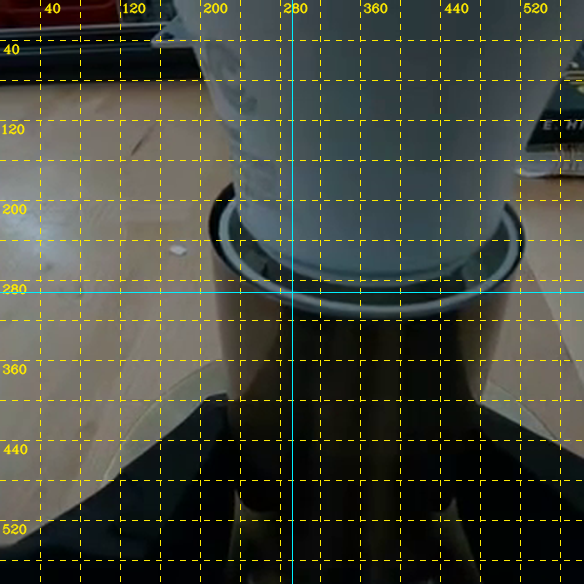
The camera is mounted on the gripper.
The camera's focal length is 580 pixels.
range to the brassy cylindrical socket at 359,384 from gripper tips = 4.2cm
